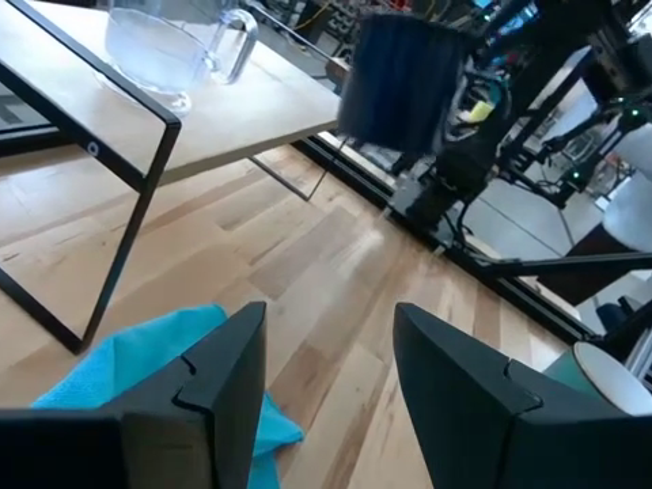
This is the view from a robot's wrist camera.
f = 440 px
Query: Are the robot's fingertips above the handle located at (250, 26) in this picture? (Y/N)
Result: N
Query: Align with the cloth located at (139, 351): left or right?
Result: left
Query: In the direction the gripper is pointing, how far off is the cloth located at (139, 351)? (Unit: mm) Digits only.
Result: 156
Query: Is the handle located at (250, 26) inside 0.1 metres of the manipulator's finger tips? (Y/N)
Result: N
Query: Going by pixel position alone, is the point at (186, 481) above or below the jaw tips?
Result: below
